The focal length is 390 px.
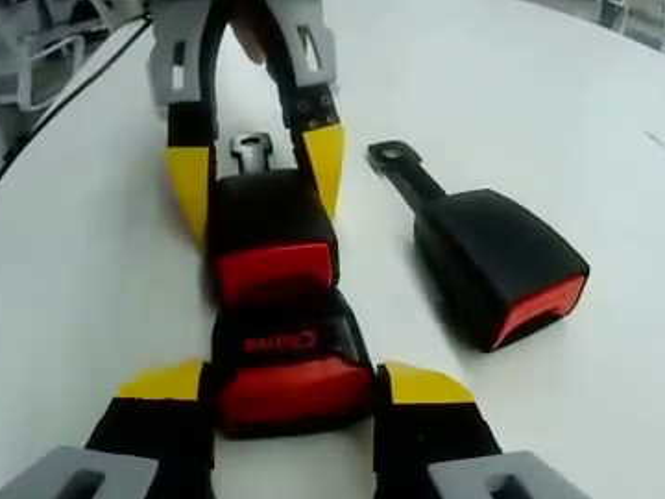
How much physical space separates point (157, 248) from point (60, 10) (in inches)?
92.07

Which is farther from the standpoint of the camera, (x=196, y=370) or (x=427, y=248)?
(x=427, y=248)

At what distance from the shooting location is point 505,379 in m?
0.132

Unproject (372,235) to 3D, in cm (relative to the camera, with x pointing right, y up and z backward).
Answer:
(2.0, 0.7, -19.4)

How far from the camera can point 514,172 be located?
0.235 m

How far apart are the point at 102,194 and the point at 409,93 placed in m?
0.275

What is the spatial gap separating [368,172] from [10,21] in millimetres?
2447

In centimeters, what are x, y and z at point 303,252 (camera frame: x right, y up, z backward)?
(-1.1, -0.1, -14.7)

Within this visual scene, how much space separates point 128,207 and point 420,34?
510 millimetres

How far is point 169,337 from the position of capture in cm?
14.6

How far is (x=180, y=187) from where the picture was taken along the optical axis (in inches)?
6.89

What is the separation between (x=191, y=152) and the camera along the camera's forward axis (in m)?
0.172

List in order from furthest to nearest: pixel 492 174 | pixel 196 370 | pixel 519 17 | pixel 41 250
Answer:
pixel 519 17
pixel 492 174
pixel 41 250
pixel 196 370

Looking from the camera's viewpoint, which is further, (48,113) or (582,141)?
(48,113)

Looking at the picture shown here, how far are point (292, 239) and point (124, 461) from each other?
0.102 meters

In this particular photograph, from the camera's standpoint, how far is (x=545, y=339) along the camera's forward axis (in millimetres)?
143

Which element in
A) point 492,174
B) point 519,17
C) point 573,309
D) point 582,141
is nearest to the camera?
point 573,309

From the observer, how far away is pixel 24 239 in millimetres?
187

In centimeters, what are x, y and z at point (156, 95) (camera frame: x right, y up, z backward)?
(-8.6, 7.5, -16.7)

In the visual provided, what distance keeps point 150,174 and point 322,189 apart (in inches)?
5.05

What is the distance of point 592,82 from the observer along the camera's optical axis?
0.390 metres

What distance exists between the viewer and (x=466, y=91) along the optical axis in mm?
344
